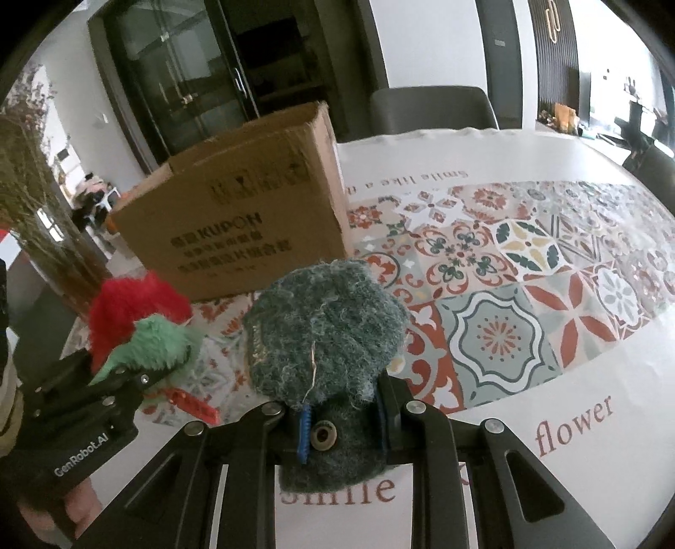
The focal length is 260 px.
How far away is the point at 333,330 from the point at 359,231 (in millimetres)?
233

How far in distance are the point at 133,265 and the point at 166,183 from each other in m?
0.402

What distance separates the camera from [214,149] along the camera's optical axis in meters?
0.275

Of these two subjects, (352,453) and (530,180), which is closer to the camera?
(352,453)

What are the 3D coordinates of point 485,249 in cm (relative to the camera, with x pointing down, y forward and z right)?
(-4.5, 24.9, 15.6)

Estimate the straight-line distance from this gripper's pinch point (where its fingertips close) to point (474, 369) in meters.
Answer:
0.114

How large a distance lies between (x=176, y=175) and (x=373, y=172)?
1.082 ft

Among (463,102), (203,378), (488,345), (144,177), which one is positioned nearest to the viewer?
(488,345)

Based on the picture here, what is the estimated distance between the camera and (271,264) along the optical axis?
0.247 meters

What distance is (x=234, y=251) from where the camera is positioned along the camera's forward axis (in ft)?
0.757

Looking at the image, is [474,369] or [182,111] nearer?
[474,369]

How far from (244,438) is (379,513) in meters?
0.133

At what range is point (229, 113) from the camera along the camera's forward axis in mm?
1159

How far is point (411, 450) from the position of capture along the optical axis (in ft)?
0.209

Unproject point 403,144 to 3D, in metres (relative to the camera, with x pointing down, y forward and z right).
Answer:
(-0.314, 0.483, 0.133)

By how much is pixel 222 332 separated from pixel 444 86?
2.602 feet

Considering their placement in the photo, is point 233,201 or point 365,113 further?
point 365,113

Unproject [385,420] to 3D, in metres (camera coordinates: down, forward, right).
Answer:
(0.041, 0.074, 0.014)

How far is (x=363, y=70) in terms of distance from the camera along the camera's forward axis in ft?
3.641

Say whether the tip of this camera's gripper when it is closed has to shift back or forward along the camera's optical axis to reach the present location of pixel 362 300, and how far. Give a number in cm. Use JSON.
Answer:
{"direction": "back", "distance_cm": 2.3}

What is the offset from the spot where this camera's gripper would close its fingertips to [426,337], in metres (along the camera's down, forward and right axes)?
(0.002, 0.074, 0.068)

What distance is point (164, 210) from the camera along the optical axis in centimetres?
18.7

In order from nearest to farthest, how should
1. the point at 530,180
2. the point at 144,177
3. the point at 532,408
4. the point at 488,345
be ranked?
the point at 532,408 < the point at 488,345 < the point at 530,180 < the point at 144,177

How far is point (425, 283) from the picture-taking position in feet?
0.782

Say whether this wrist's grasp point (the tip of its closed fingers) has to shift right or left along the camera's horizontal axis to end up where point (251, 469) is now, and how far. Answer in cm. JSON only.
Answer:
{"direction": "left", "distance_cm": 2.4}

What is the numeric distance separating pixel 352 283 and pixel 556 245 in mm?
280

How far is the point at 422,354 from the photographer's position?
0.640 feet
